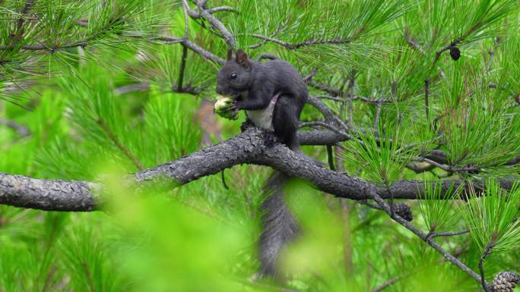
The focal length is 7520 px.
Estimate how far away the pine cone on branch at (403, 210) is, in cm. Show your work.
Edge pixels: (393, 204), (413, 218)
True size ≈ 3.6 cm
Apparent size = √((413 - 393)² + (218 - 204)²) = 24 px
Distance = focal length × true size / apparent size = 7520 × 3.6 / 24 = 1128.0 cm
